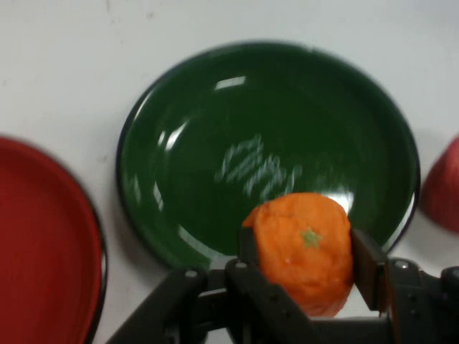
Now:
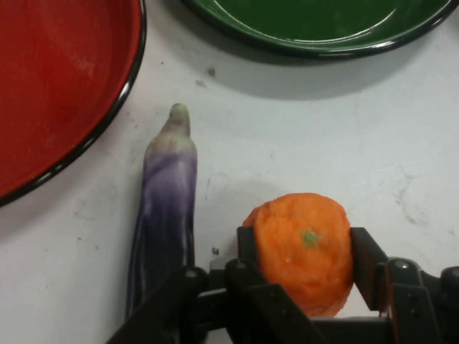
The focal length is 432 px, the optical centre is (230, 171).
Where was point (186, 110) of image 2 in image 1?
out of view
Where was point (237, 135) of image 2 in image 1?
out of view
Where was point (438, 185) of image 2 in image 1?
out of view
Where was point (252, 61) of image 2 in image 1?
hidden
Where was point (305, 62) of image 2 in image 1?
hidden
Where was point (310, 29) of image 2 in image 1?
hidden
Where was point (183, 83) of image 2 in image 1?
hidden
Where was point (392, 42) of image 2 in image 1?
hidden
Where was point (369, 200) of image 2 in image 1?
out of view
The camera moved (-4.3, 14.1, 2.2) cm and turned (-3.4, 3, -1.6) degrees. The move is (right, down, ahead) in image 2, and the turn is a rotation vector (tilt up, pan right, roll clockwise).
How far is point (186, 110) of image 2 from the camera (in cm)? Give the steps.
Match in image 1: out of view, so can't triangulate
Depth ≈ 24.3 cm
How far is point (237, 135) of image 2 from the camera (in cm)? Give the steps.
Match in image 1: out of view, so can't triangulate
Depth ≈ 26.6 cm
